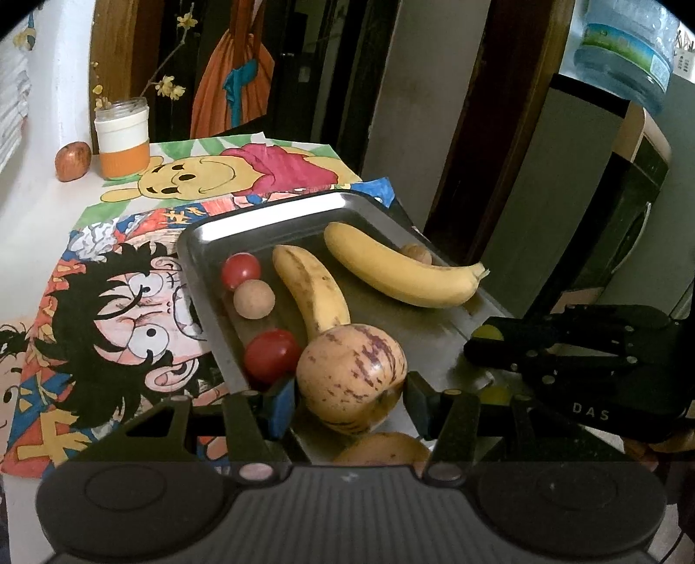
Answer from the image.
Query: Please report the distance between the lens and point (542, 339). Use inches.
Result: Somewhere near 7.5 inches.
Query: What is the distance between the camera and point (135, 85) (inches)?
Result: I'd estimate 14.2 inches.
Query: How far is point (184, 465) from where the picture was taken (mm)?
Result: Depth: 56 millimeters.
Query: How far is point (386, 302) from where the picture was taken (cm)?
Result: It's about 24.6 centimeters away.
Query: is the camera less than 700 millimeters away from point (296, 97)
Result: no
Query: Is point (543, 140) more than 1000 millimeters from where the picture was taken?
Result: no
